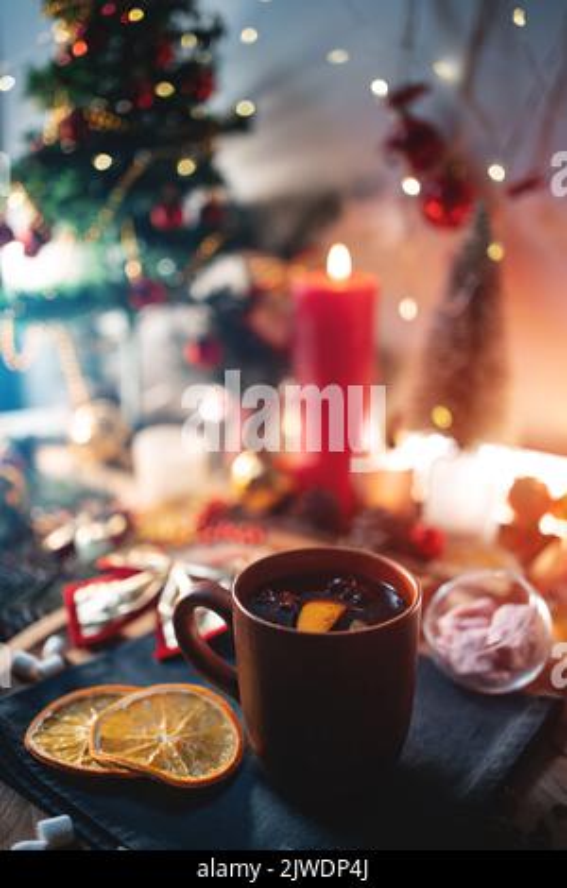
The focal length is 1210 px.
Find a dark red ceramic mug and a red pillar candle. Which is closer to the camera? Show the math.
Dark red ceramic mug: pixel (314, 673), depth ≈ 58.0 cm
Red pillar candle: pixel (333, 361), depth ≈ 89.5 cm
Depths: 58.0 < 89.5
Answer: dark red ceramic mug
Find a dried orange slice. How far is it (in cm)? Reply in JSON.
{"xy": [171, 735], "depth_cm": 63.4}
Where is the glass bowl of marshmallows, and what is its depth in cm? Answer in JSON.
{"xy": [488, 631], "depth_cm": 68.7}
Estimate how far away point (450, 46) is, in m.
0.880
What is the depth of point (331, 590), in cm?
63.0
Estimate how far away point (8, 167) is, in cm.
89.7
